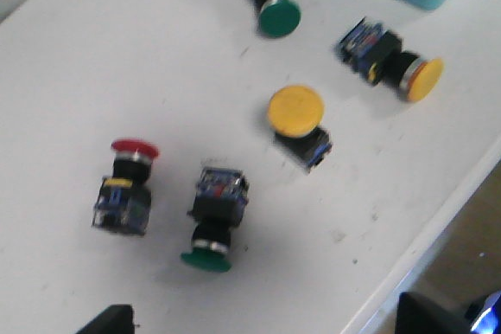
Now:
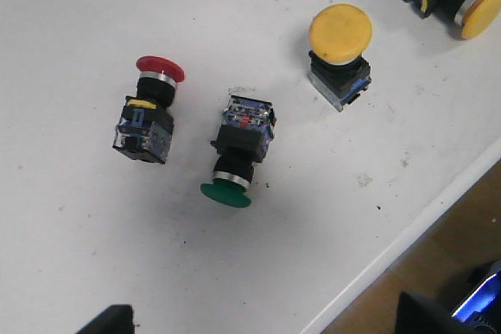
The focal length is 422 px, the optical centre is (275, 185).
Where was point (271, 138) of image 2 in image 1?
[246, 202]
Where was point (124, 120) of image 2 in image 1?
[102, 198]
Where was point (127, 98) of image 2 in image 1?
[104, 178]
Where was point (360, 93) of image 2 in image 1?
[324, 156]
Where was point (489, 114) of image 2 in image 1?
[444, 167]
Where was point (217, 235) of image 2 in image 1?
[198, 303]
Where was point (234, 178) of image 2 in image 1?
[213, 245]
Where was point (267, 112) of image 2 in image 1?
[239, 179]
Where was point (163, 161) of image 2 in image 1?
[143, 233]
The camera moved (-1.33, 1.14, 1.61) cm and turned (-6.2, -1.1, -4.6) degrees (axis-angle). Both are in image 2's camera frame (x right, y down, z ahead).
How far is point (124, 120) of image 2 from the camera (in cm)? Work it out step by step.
Same point in image 1: (102, 198)
Lens distortion: small
Without the rotation = (102, 198) rotated by (6.2, 1.1, 4.6) degrees = (112, 139)
Parallax in y = 139 - 120 = 19 px
Pixels from centre = 139 - 185 = -46 px
Depth = (focal length * move down - pixels from centre * move ahead) / parallax = (422 * 1.14 - (-46) * 1.61) / 19 = (481.08 - (-74.06)) / 19 = 555.14 / 19 = 29.2 cm
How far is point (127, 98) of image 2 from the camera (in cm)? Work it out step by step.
Same point in image 1: (104, 178)
Lens distortion: small
Without the rotation = (104, 178) rotated by (6.2, 1.1, 4.6) degrees = (115, 119)
Parallax in y = 119 - 98 = 21 px
Pixels from centre = 119 - 185 = -66 px
Depth = (focal length * move down - pixels from centre * move ahead) / parallax = (422 * 1.14 - (-66) * 1.61) / 21 = (481.08 - (-106.26)) / 21 = 587.34 / 21 = 28.0 cm
